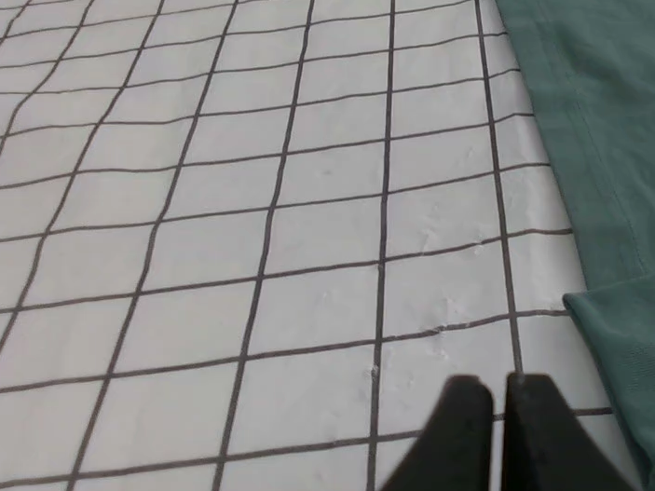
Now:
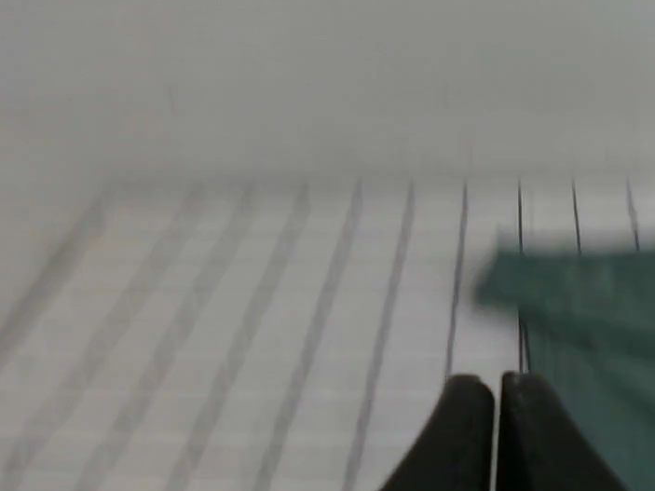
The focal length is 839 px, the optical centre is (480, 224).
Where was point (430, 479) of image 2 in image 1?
on the gripper
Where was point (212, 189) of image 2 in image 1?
out of view
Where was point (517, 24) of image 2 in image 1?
out of view
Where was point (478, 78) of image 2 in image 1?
out of view
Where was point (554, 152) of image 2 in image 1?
out of view
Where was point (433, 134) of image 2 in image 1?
out of view
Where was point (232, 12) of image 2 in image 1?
out of view
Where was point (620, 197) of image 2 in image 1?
out of view
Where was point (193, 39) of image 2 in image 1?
out of view
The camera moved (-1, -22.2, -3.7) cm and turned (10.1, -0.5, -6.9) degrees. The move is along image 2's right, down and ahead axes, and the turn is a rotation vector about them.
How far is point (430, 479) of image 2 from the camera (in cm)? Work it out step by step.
Same point in image 1: it moves with the camera, so can't triangulate
Depth ≈ 8.6 cm
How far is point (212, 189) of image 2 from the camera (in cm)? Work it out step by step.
Same point in image 1: out of view, so can't triangulate
Depth ≈ 68.0 cm
